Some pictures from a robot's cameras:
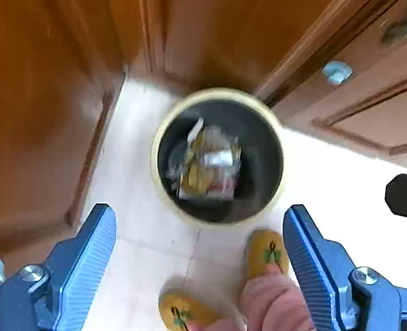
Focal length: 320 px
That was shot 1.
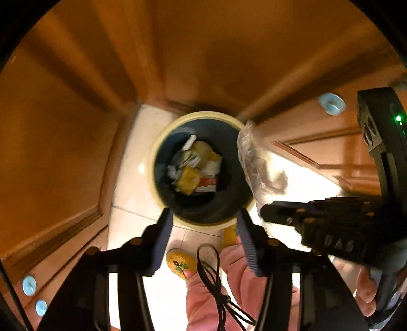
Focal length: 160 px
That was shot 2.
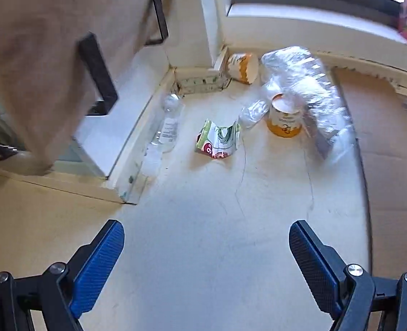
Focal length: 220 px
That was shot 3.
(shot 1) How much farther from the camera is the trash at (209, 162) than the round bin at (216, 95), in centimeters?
14.6
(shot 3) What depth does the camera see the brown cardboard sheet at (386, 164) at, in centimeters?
25.8
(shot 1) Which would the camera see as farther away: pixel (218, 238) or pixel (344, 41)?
pixel (218, 238)
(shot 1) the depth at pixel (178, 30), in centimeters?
44.5
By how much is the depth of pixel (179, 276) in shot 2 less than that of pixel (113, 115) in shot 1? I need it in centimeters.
24.4
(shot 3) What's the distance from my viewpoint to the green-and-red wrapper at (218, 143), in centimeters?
33.3
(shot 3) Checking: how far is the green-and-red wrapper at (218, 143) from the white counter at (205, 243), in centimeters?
14.9
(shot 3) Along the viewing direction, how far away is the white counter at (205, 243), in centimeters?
25.4
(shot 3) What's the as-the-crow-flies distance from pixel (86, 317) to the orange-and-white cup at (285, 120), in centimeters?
38.7
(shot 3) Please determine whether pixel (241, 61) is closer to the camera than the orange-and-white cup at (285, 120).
No.
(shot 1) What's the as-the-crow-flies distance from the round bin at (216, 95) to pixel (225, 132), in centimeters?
16.7
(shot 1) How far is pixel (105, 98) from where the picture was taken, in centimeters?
61.5
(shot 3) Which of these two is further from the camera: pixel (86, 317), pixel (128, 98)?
pixel (128, 98)
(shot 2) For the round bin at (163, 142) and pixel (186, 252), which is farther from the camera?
pixel (186, 252)
